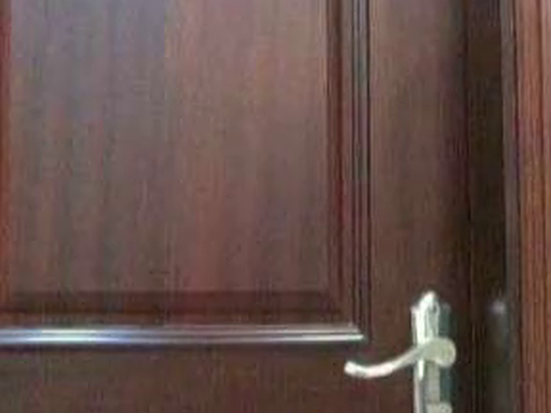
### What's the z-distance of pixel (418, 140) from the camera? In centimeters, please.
Close to 70.0 cm.

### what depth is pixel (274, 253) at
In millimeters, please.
Approximately 684 mm.

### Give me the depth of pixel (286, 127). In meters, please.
The depth is 0.698 m.

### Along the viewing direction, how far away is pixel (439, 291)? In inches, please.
Estimated at 26.9 in.

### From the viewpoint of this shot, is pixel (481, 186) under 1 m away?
Yes

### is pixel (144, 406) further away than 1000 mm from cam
No

